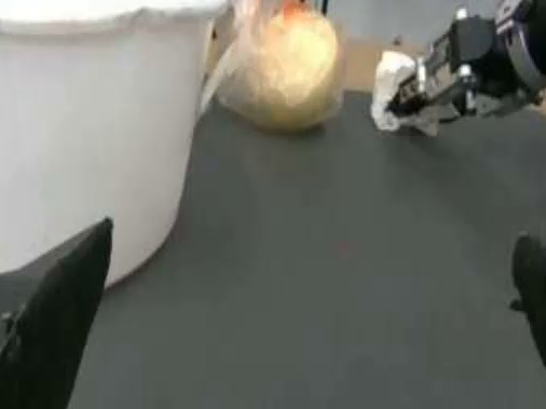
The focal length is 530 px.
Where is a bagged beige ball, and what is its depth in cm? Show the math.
Location: (276, 76)
Edge pixels: (234, 15), (343, 49)
Span in the image = √((343 − 234)² + (49 − 15)²) = 114 px
Real span ≈ 8.5 cm
Distance from the camera = focal length × real span ÷ span in the image = 530 × 8.5 ÷ 114 = 39.5 cm
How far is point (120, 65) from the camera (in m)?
0.174
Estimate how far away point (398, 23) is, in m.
3.711
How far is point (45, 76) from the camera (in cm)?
15.8
